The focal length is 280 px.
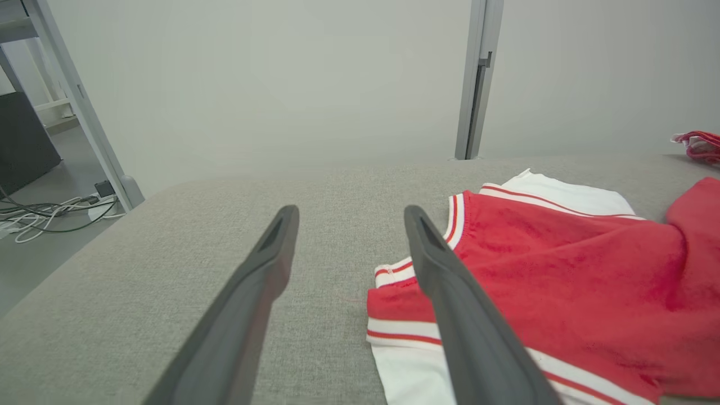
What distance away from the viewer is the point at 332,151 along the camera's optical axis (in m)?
0.78

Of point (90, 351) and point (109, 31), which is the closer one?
point (90, 351)

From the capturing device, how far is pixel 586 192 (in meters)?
0.32

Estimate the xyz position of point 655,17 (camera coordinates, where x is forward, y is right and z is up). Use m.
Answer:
(0.577, 0.672, 0.396)

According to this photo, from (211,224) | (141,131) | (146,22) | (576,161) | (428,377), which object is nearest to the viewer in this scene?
(428,377)

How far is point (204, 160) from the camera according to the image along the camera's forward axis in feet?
2.69

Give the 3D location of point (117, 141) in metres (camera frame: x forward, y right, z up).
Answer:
(0.805, -0.721, 0.153)

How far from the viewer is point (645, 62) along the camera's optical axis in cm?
62.5

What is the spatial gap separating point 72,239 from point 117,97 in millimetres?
701

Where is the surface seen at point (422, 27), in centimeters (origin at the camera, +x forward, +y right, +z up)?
(61.8, 14.5, 37.4)

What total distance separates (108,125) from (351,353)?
983 mm

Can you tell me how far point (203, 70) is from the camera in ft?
2.25

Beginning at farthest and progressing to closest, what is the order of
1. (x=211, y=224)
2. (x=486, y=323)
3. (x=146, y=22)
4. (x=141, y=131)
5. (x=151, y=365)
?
(x=141, y=131) > (x=146, y=22) > (x=211, y=224) > (x=151, y=365) > (x=486, y=323)

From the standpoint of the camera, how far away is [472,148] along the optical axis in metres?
0.77

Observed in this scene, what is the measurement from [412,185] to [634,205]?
0.25 metres

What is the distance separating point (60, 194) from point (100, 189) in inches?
13.18

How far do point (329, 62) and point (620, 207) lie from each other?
61.2cm

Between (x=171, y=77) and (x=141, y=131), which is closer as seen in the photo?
(x=171, y=77)

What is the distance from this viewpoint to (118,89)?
2.359 feet

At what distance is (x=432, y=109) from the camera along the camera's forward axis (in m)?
0.71

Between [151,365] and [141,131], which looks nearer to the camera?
[151,365]

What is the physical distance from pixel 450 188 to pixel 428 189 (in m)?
0.03

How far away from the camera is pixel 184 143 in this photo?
2.604ft
